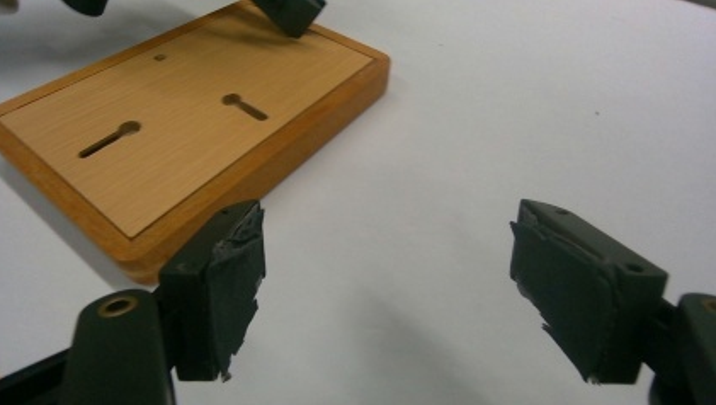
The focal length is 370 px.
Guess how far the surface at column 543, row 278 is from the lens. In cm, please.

Depth: 8.5 centimetres.

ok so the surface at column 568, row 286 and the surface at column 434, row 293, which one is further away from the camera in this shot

The surface at column 434, row 293 is the farther one.

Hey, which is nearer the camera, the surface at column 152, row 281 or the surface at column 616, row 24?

The surface at column 152, row 281 is in front.

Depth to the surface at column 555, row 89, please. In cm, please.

Close to 24.3 centimetres.

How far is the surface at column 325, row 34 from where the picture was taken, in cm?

Estimated at 22.3 centimetres.

